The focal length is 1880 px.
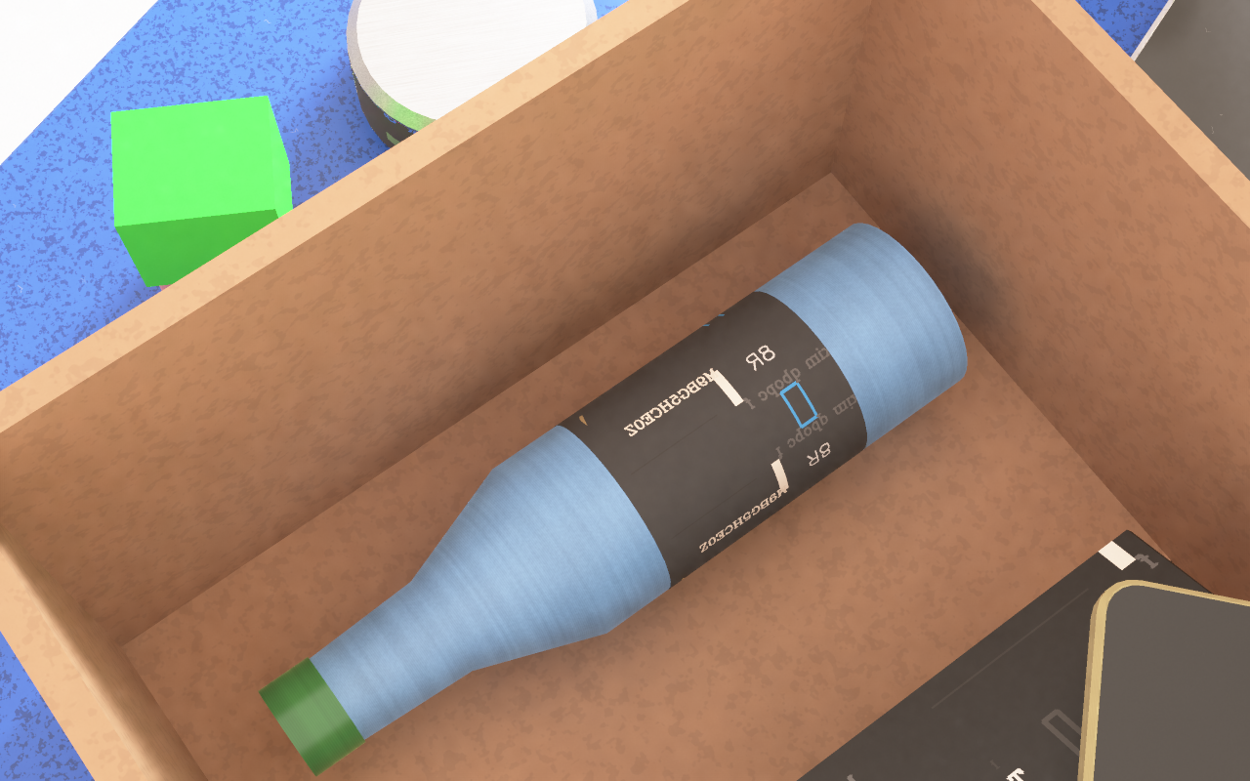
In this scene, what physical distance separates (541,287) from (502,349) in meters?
0.03

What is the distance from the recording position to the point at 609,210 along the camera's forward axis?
550mm

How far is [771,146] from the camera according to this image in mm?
592

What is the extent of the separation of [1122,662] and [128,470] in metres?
0.26

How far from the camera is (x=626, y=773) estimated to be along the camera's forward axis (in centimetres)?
56.9

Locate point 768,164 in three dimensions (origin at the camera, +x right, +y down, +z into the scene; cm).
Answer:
(4.6, -7.2, 60.2)

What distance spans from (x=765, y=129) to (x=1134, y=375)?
5.24 inches

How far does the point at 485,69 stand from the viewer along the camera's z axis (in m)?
0.62

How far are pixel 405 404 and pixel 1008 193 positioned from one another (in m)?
0.19

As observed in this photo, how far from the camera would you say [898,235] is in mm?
629

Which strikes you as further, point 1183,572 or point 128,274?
point 128,274

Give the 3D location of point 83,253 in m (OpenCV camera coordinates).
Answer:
(-0.183, -0.046, 0.636)

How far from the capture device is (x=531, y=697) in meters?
0.58

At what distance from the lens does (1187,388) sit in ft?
1.72

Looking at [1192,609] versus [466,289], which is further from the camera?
[466,289]

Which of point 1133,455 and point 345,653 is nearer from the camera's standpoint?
point 345,653

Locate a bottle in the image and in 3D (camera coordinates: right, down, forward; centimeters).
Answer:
(644, 485), at (0.5, 2.7, 54.1)

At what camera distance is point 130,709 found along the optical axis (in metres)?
0.47
